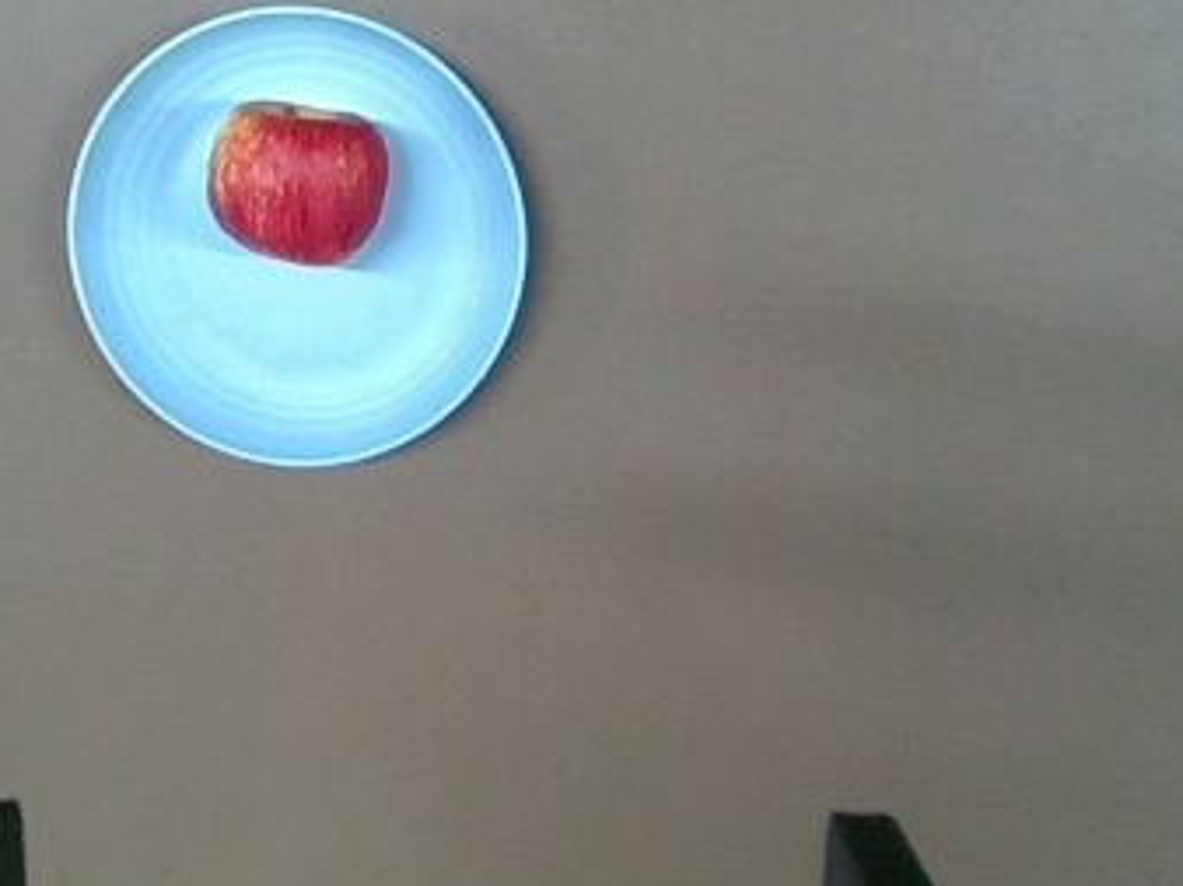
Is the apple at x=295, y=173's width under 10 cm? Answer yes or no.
Yes
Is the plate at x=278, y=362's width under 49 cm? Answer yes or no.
Yes
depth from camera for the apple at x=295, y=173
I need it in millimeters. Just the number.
531
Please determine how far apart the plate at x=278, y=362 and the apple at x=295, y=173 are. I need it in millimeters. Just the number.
112
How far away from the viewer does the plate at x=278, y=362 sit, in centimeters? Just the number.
61.4
